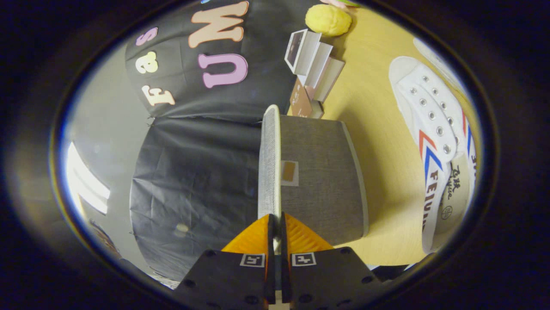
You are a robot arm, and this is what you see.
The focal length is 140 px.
How far back from the lens is the spot at pixel <293, 112>? 58.3 centimeters
Of the spot at pixel <327, 104> and the spot at pixel <160, 125>, which one is farther from the camera? the spot at pixel <160, 125>
What depth would a depth sensor at the camera report for the spot at pixel <208, 148>? 100.6 centimeters
quick check: the spot at pixel <204, 142> or the spot at pixel <362, 131> closer to cam? the spot at pixel <362, 131>
At what distance from the camera does the spot at pixel <357, 229> appear? 18.5 centimeters
Kindly provide the distance between the spot at pixel <362, 131> and the spot at pixel <160, 125>. 164.8 centimeters
